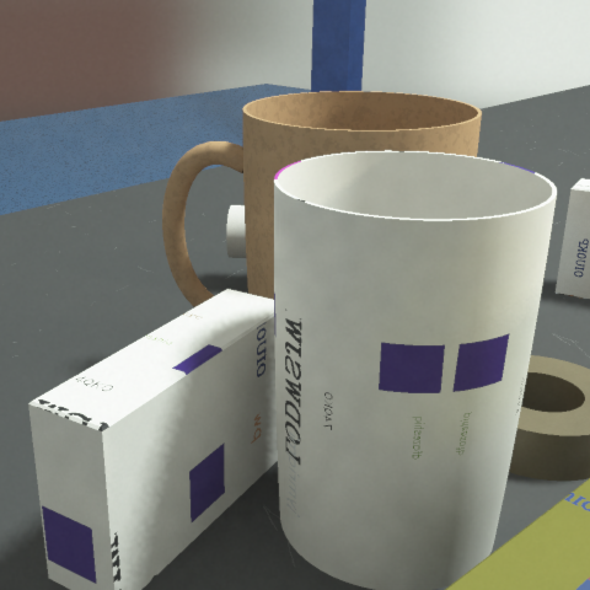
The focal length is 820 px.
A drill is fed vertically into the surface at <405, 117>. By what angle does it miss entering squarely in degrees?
90
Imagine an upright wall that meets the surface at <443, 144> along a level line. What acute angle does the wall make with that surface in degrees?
0
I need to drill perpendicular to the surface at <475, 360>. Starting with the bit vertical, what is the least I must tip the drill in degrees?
89
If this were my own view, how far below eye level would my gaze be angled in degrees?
22
